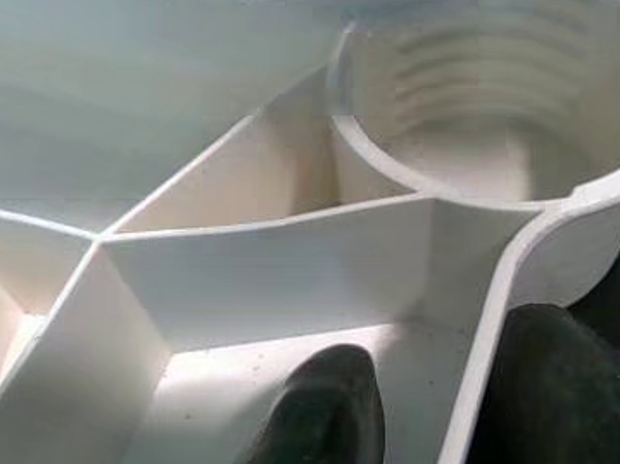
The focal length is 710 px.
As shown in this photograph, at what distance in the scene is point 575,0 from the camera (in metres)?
0.131

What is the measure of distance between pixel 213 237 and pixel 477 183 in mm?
60

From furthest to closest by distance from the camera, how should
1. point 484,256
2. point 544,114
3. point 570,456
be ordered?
point 544,114, point 484,256, point 570,456

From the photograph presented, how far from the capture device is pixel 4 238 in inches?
5.19

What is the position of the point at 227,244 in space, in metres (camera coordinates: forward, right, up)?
(0.116, -0.013, -0.002)

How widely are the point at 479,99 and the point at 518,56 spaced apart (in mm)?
15

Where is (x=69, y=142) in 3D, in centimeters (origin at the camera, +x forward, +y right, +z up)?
(18.7, -6.1, 2.3)

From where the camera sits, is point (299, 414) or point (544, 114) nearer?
point (299, 414)

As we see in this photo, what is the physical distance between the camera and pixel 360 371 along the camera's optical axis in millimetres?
83

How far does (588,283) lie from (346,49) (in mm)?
61

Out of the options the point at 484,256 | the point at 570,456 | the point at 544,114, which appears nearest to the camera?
the point at 570,456

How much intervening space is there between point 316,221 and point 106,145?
0.303 feet

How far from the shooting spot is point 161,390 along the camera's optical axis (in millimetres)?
133

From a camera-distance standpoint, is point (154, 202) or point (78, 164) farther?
point (78, 164)

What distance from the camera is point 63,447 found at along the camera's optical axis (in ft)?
0.368

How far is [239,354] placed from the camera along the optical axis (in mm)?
131

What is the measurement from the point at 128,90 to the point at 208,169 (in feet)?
0.197

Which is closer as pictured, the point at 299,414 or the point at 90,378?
the point at 299,414

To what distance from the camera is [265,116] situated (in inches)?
5.38

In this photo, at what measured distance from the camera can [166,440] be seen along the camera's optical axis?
0.126 m

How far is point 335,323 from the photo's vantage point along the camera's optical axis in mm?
126

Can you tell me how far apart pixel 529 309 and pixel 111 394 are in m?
0.074

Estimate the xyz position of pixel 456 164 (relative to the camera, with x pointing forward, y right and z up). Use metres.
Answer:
(0.150, 0.032, 0.014)
